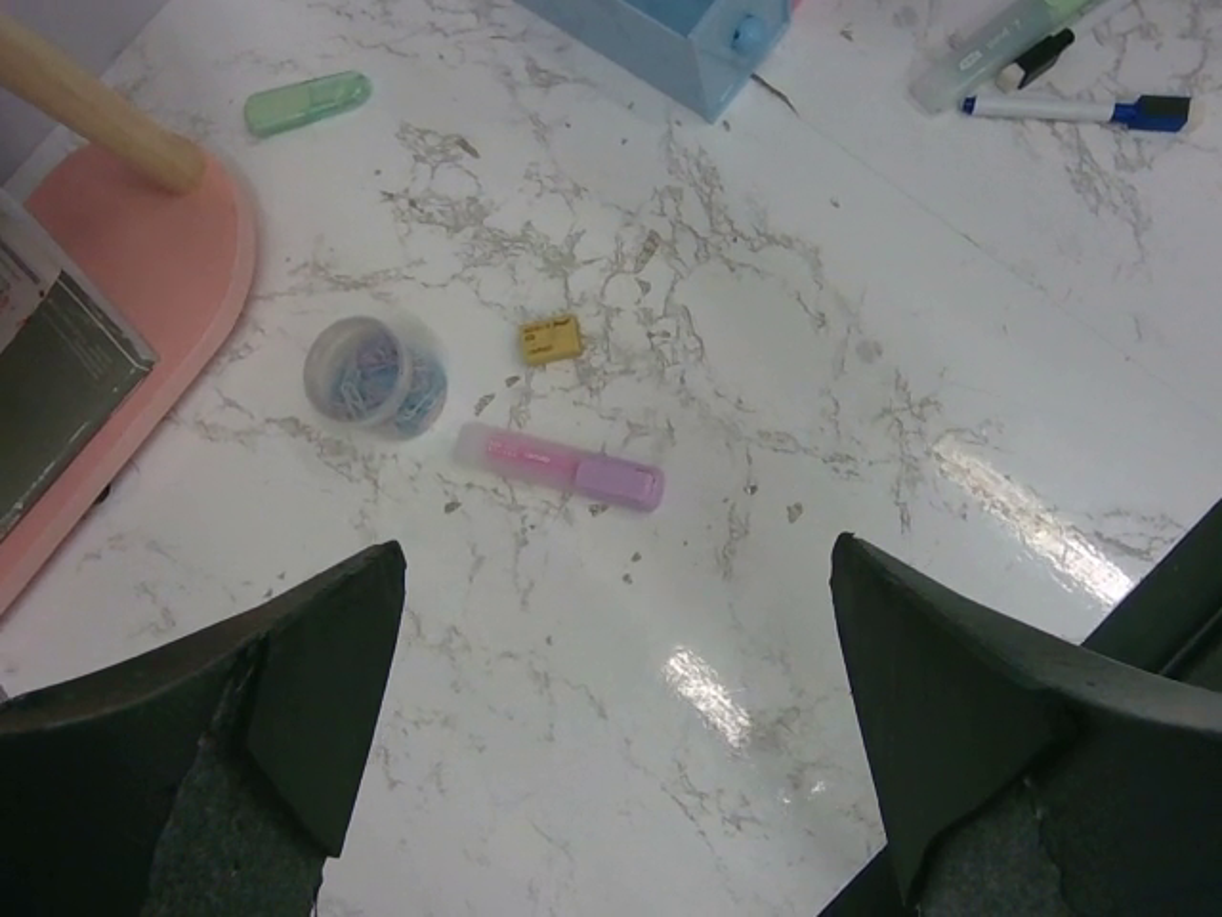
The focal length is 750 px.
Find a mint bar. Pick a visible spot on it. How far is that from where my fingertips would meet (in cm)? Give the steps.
Where the fingertips would meet: pixel (613, 555), depth ≈ 14.9 cm
Mint bar: pixel (304, 102), depth ≈ 47.7 cm
Ahead = object depth - fingertip depth = 47.7 - 14.9 = 32.8 cm
Right of the fingertips ≈ -20.2 cm
Down from the fingertips ≈ -24.9 cm
Total distance = √(ahead² + right² + down²) = √(32.8² + (-20.2)² + (-24.9)²) = 45.9 cm
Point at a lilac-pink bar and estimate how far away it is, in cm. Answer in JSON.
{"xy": [566, 469], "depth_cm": 40.2}
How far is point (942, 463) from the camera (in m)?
0.38
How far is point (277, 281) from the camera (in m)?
0.47
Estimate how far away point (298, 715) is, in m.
0.10
